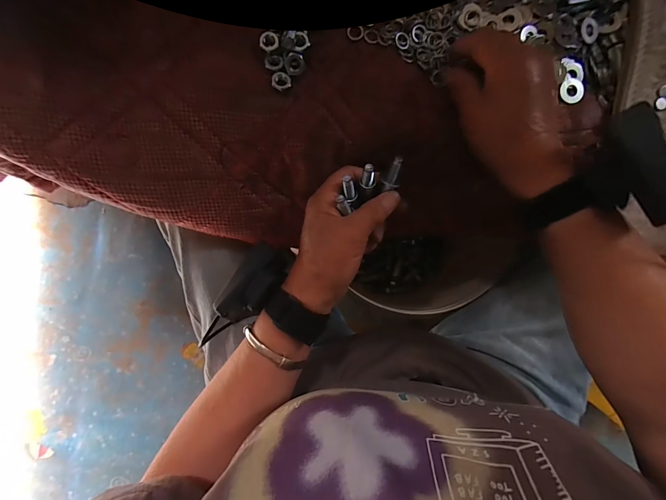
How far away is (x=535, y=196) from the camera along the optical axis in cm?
22.6

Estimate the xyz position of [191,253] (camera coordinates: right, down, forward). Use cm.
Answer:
(-14.7, 0.4, 33.2)

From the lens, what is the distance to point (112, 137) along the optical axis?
25.1 centimetres

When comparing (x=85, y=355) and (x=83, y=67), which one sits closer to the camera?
(x=83, y=67)

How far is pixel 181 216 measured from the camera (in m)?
0.29

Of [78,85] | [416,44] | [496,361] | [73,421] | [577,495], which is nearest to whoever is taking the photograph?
[577,495]

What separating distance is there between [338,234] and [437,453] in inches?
6.05

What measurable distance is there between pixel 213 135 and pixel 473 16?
25.0 cm

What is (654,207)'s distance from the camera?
0.611 ft

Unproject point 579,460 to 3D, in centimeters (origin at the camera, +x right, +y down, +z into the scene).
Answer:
(13.4, 11.4, 17.4)

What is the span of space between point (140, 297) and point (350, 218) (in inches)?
27.01

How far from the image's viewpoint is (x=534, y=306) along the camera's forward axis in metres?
0.37

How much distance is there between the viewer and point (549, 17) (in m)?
0.29

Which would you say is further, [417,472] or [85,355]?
[85,355]

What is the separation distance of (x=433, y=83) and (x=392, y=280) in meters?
0.38

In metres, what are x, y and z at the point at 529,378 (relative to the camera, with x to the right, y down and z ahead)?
(0.213, 0.139, 0.347)

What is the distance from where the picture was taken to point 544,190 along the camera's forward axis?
22.2 cm

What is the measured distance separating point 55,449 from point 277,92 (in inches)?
35.82

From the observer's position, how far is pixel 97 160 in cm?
25.0

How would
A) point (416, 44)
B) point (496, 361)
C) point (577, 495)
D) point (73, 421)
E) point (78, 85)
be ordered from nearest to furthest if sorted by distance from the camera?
point (577, 495) → point (78, 85) → point (416, 44) → point (496, 361) → point (73, 421)

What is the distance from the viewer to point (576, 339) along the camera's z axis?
24.5cm

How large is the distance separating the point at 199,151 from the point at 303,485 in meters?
0.25
